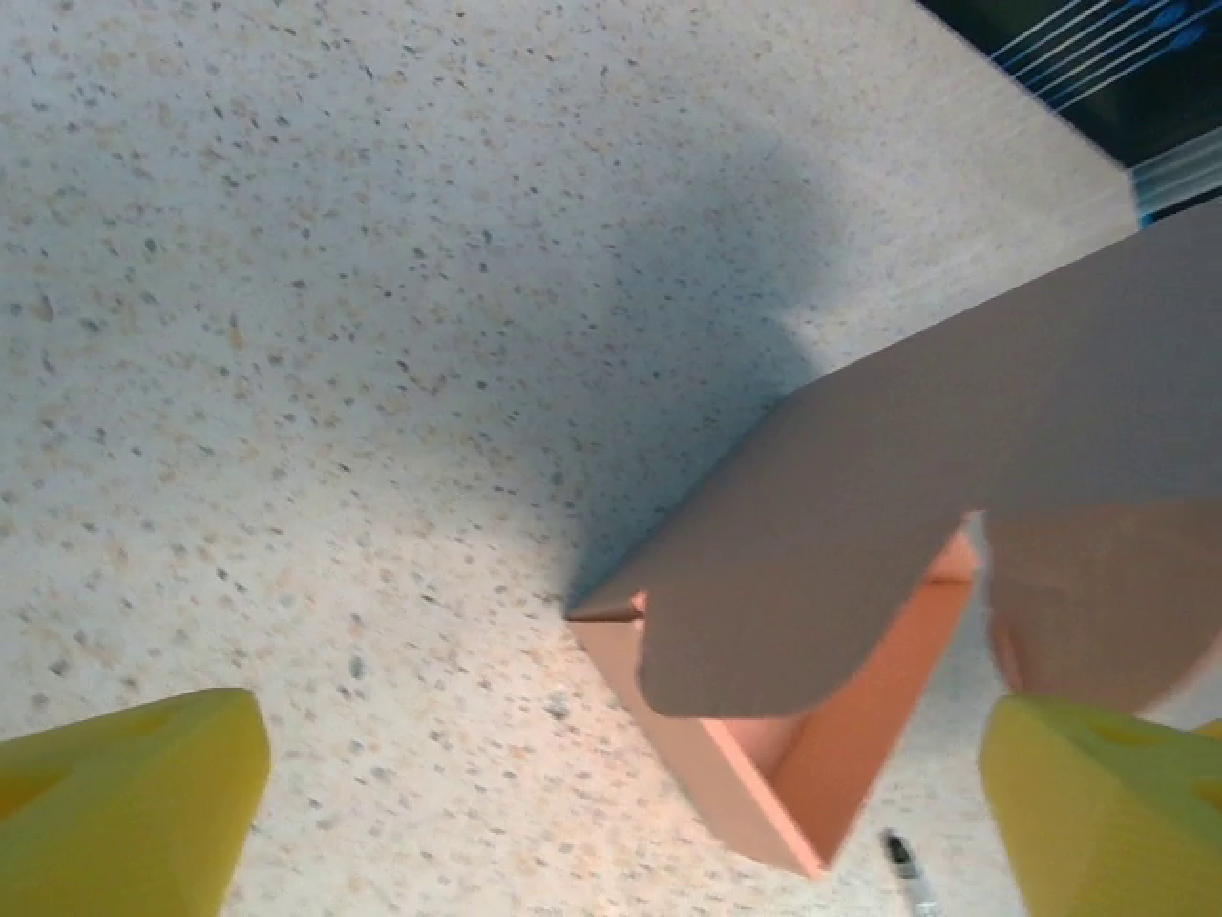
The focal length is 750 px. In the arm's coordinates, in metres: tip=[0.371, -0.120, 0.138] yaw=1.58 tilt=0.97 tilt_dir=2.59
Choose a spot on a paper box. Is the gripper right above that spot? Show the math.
Paper box: pixel (770, 635)
Where the gripper would land: (321, 705)
Error right in the picture ≈ 0.064 m
Error up in the picture ≈ 0.015 m
Picture right, in the arm's axes = (cos(yaw), sin(yaw)) = (cos(1.58), sin(1.58)) = (-0.009, 1.000)
Picture up, in the arm's axes = (-sin(yaw), cos(yaw)) = (-1.000, -0.009)
Move = error right * picture right + error up * picture up = 0.064 * (-0.009, 1.000) + 0.015 * (-1.000, -0.009) = (-0.016, 0.064) m
New position = tip + move = (0.371, -0.120) + (-0.016, 0.064) = (0.355, -0.056) m
Distance to move = sqrt((-0.016)^2 + 0.064^2) = 0.066 m
Lined up (within 0.02 m)? 0.066 >= 0.02, so no
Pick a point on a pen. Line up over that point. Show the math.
Pen: pixel (913, 879)
Where the gripper would land: (321, 705)
Error right in the picture ≈ 0.251 m
Error up in the picture ≈ -0.072 m
Picture right, in the arm's axes = (cos(yaw), sin(yaw)) = (cos(1.58), sin(1.58)) = (-0.009, 1.000)
Picture up, in the arm's axes = (-sin(yaw), cos(yaw)) = (-1.000, -0.009)
Move = error right * picture right + error up * picture up = 0.251 * (-0.009, 1.000) + (-0.072) * (-1.000, -0.009) = (0.070, 0.252) m
New position = tip + move = (0.371, -0.120) + (0.070, 0.252) = (0.441, 0.132) m
Distance to move = sqrt(0.070^2 + 0.252^2) = 0.262 m
Lined up before the move (within 0.02 m)? 0.262 >= 0.02, so no
